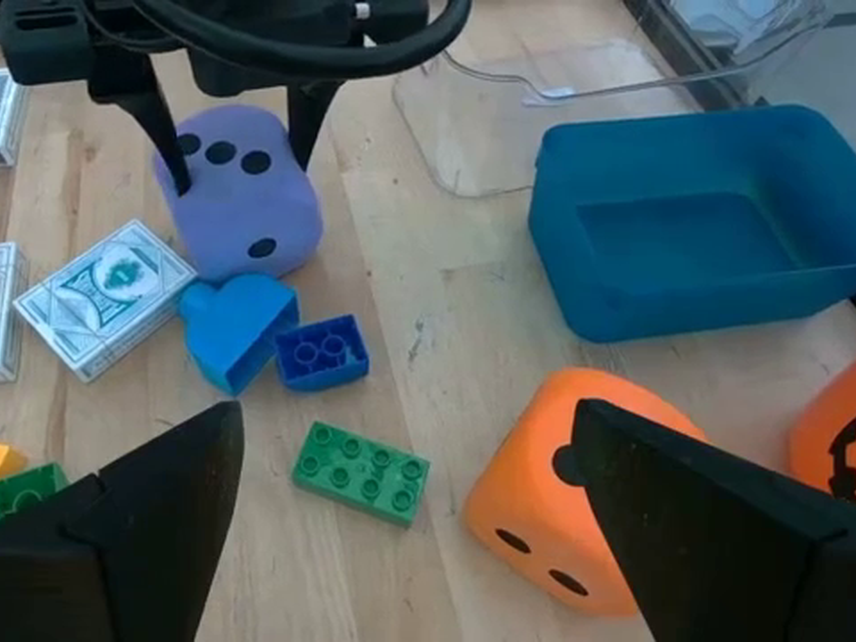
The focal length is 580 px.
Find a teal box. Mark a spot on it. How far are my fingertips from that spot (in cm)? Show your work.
Where the fingertips would meet: pixel (406, 423), depth ≈ 10.9 cm
Teal box: pixel (705, 214), depth ≈ 40.0 cm
Forward = object depth − fingertip depth = 40.0 − 10.9 = 29.1 cm
Right of the fingertips ≈ 23.8 cm
Down from the fingertips ≈ -9.6 cm
Distance = √(forward² + right² + down²) = √(29.1² + 23.8² + (-9.6)²) = 38.8 cm
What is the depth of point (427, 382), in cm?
33.3
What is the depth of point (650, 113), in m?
0.449
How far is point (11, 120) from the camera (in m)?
0.426
